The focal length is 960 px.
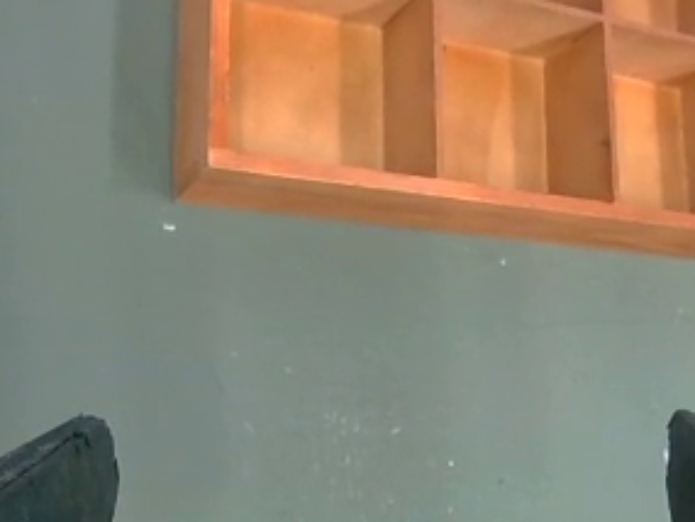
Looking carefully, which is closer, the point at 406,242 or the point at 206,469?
the point at 206,469

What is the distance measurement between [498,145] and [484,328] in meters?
0.08

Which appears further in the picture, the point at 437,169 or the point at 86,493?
the point at 437,169

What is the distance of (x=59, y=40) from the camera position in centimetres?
35.8

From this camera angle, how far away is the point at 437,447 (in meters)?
0.39

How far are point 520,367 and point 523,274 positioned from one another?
0.136 ft

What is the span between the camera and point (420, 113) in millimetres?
384

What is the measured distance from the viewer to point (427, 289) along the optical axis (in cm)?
40.0

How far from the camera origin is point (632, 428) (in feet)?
1.41

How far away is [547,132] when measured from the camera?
1.433 ft

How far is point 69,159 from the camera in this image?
35.0 cm

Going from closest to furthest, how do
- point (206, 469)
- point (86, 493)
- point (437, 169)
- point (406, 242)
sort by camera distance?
point (86, 493)
point (206, 469)
point (437, 169)
point (406, 242)

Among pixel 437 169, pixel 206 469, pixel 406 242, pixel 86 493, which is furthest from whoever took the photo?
pixel 406 242

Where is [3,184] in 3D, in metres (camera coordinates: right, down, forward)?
(-0.120, -0.027, 0.339)

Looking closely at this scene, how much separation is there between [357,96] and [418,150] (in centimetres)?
4.0

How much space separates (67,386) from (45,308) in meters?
0.03

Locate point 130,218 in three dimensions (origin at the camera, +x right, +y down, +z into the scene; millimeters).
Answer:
(-80, -15, 355)

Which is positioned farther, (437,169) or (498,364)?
(498,364)

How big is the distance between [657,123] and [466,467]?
0.652ft

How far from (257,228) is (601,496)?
19.3cm

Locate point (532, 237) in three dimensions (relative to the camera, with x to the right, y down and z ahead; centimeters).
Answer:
(8.2, -1.0, 42.1)

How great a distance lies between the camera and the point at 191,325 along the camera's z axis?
356 mm

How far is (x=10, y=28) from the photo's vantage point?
35.2 cm
